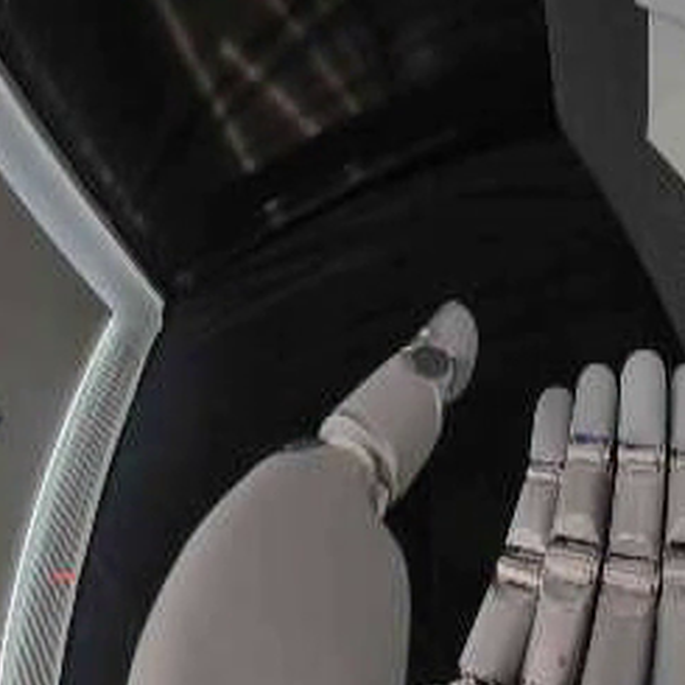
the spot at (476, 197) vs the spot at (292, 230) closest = spot at (476, 197)
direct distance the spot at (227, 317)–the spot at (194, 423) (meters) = 0.40
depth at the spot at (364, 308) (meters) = 1.12
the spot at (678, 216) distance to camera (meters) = 0.27
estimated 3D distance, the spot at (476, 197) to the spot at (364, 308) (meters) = 0.47
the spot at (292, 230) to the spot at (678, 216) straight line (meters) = 1.51
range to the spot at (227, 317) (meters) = 1.52
